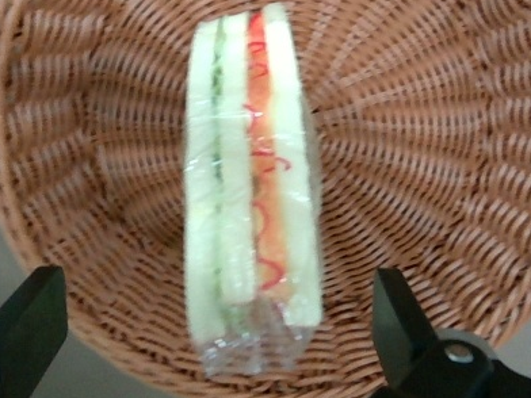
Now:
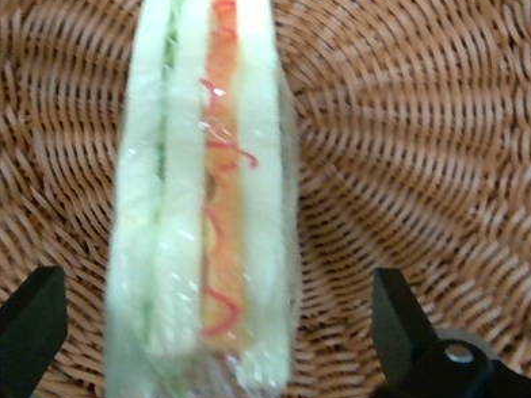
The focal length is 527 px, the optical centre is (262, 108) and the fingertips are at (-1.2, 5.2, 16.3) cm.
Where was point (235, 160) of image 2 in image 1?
[274, 165]
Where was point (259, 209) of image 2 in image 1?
[294, 199]
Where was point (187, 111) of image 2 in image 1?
[235, 129]
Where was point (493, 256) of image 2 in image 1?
[476, 239]
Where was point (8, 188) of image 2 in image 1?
[80, 195]
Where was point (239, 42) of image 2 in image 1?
[271, 75]
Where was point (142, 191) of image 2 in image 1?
[206, 190]
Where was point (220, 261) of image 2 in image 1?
[268, 237]
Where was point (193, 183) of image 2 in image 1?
[243, 182]
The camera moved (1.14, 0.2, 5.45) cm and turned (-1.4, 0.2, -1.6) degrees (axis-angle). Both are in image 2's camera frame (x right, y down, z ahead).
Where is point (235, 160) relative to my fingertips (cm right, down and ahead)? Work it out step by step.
Same point in image 1: (274, 165)
Lens distortion: small
Corrected for the turn = (274, 165) rotated by (1.4, -0.2, 1.6) degrees = (271, 152)
Disparity in x = 271 − 235 = 36 px
Pixels from centre = 271 − 262 = 9 px
Depth = (focal length × move right − pixels from centre × move ahead) ÷ disparity = (527 × 1.14 − 9 × 5.45) ÷ 36 = (600.78 − 49.05) ÷ 36 = 551.73 ÷ 36 = 15.3 cm
Right of the camera = (x − centre x) × depth ÷ focal length = (235 − 262) × 15.3 ÷ 527 = -0.8 cm
Down from the camera = (y − centre y) × depth ÷ focal length = (160 − 108) × 15.3 ÷ 527 = 1.5 cm
Offset = (right, down, depth) − fingertips = (-0.8, 1.5, 15.3) − (-1.2, 5.2, 16.3) = (0.4, -3.7, -1.0) cm
Between the fingers? no
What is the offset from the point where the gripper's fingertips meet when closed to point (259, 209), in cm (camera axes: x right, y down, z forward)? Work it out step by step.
Same point in image 1: (294, 199)
Lens distortion: small
Corrected for the turn = (294, 199) rotated by (1.4, -0.2, 1.6) degrees = (290, 187)
Disparity in x = 290 − 259 = 31 px
Pixels from centre = 290 − 262 = 28 px
Depth = (focal length × move right − pixels from centre × move ahead) ÷ disparity = (527 × 1.14 − 28 × 5.45) ÷ 31 = (600.78 − 152.6) ÷ 31 = 448.18 ÷ 31 = 14.5 cm
Right of the camera = (x − centre x) × depth ÷ focal length = (259 − 262) × 14.5 ÷ 527 = -0.1 cm
Down from the camera = (y − centre y) × depth ÷ focal length = (209 − 108) × 14.5 ÷ 527 = 2.8 cm
Offset = (right, down, depth) − fingertips = (-0.1, 2.8, 14.5) − (-1.2, 5.2, 16.3) = (1.1, -2.4, -1.8) cm
Between the fingers? no
